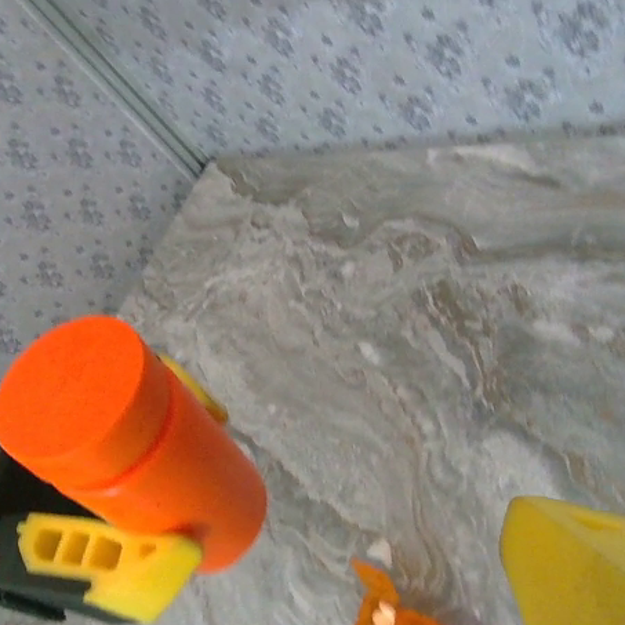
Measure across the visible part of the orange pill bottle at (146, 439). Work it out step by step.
Physical span: about 4.7 cm
Opposite edges: (82, 504), (191, 395)
Span in pixels = sqrt((191 - 82)^2 + (504 - 395)^2) = 154 px
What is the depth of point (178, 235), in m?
0.831
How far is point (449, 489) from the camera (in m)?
0.409
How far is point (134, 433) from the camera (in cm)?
15.2
